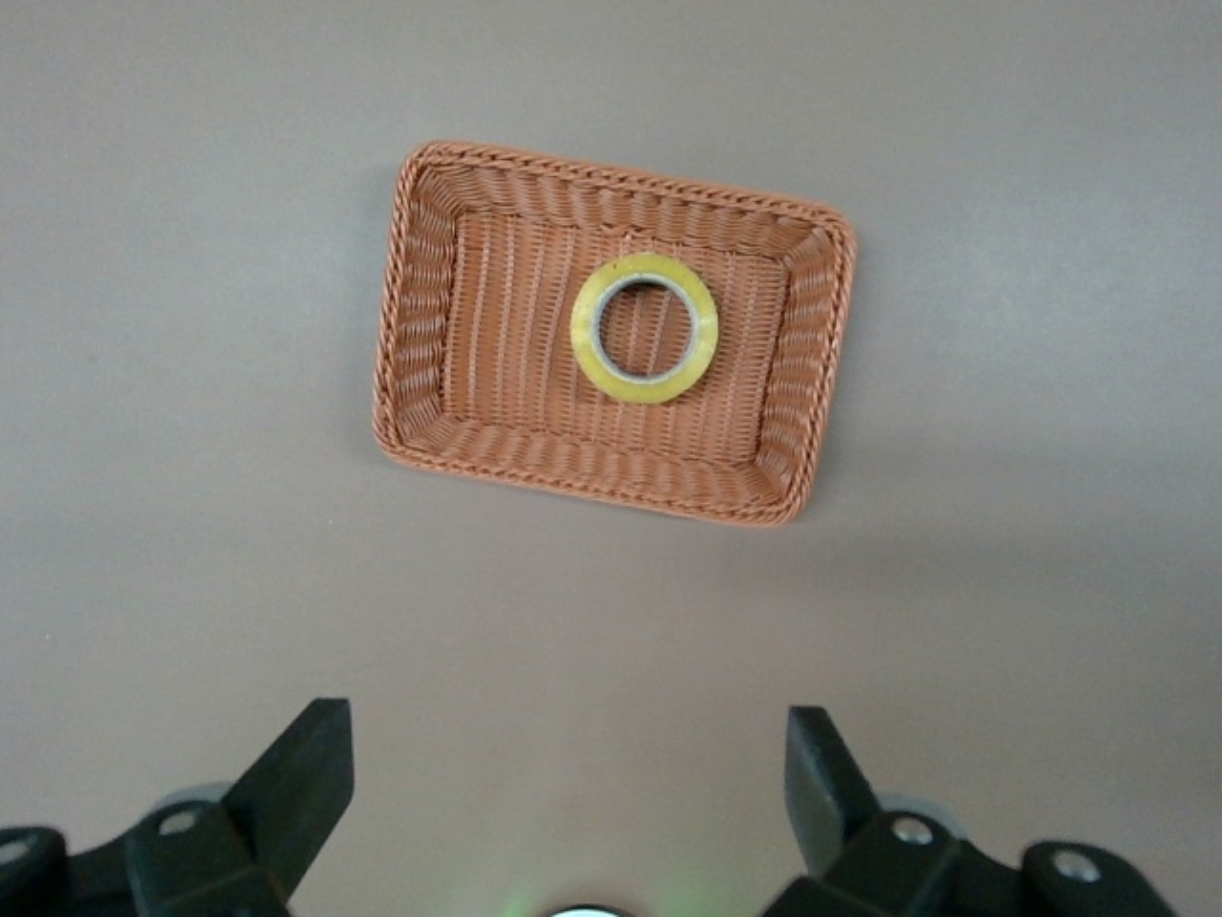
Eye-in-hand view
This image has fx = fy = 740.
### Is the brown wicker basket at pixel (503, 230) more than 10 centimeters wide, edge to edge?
Yes

